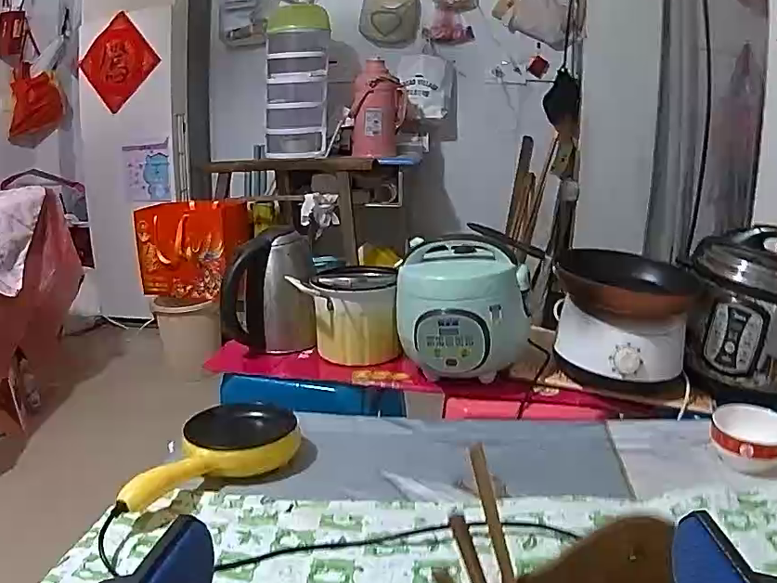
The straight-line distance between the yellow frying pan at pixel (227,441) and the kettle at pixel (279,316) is 40.0 centimeters.
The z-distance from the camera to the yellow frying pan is 64.2 centimeters.
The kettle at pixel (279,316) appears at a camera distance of 99.9 centimeters.
